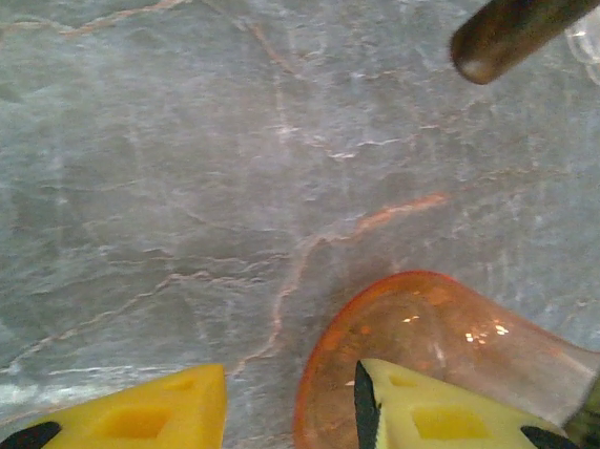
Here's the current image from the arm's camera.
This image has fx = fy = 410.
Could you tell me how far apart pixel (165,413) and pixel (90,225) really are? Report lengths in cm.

6.8 cm

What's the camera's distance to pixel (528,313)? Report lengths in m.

0.244 m

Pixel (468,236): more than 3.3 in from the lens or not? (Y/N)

Y

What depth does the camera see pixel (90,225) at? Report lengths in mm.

115 mm

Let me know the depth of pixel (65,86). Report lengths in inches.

4.3 in

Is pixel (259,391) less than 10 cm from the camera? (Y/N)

N

